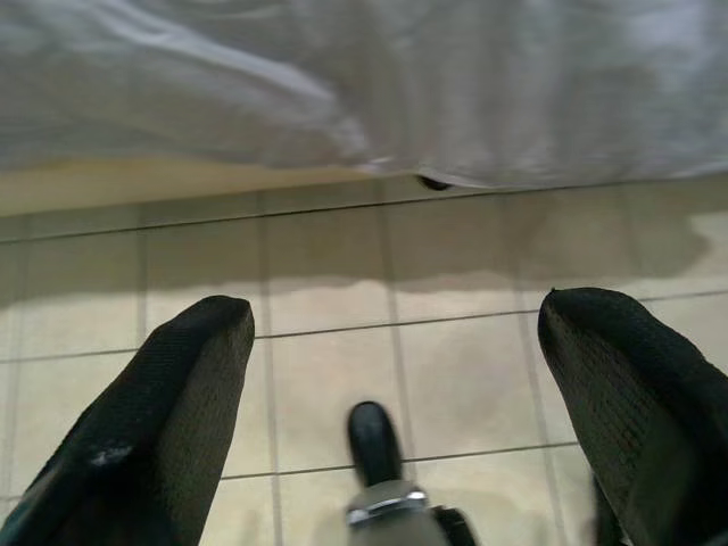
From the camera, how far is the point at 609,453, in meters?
0.075 m
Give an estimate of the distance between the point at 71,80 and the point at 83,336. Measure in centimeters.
49.5 cm
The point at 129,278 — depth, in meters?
0.713 m
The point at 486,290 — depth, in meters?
0.687 m
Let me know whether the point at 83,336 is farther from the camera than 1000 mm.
no
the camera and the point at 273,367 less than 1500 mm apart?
yes
